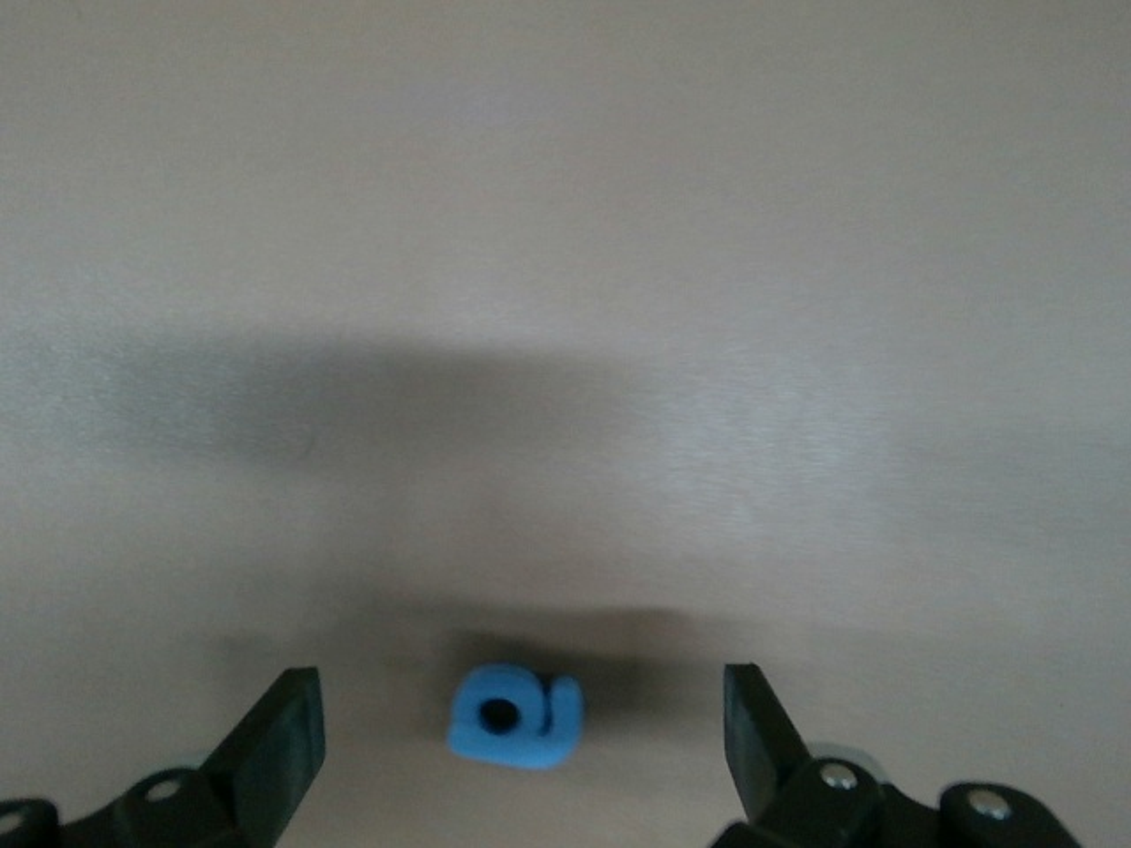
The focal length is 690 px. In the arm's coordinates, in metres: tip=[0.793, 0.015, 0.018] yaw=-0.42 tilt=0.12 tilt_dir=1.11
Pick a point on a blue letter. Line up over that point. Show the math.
Blue letter: pixel (511, 718)
Where the gripper would land: (525, 664)
Offset right in the picture ~ -0.004 m
Offset up in the picture ~ -0.014 m
Picture right, in the arm's axes = (cos(yaw), sin(yaw)) = (cos(-0.42), sin(-0.42)) = (0.913, -0.408)
Picture up, in the arm's axes = (-sin(yaw), cos(yaw)) = (0.408, 0.913)
Move = offset right * picture right + offset up * picture up = -0.004 * (0.913, -0.408) + (-0.014) * (0.408, 0.913) = (-0.009, -0.011) m
Target = tip + move = (0.793, 0.015) + (-0.009, -0.011) = (0.784, 0.004) m
Length of the move = sqrt((-0.009)**2 + (-0.011)**2) = 0.014 m
Lined up already (within 0.02 m)? 0.014 < 0.02, so yes
